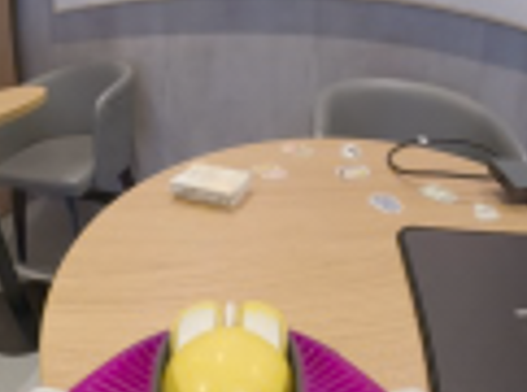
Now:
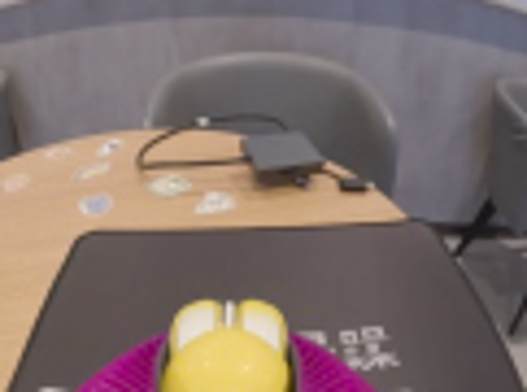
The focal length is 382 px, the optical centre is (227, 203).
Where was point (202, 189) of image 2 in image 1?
[467, 200]
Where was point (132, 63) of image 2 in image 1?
[269, 74]
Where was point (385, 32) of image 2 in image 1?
[507, 73]
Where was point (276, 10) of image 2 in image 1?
[414, 41]
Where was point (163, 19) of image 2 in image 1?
[305, 35]
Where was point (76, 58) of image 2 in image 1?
[209, 63]
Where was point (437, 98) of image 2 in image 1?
out of view
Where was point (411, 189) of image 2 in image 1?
hidden
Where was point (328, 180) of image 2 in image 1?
out of view
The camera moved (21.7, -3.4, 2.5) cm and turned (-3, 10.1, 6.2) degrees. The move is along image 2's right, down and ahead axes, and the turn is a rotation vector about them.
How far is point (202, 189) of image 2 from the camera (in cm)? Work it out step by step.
Same point in image 1: (467, 200)
Lens distortion: too large to triangulate
Estimated depth ≈ 37.3 cm
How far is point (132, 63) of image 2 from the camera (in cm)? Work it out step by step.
Same point in image 1: (269, 74)
Lens distortion: too large to triangulate
Estimated depth ≈ 134.4 cm
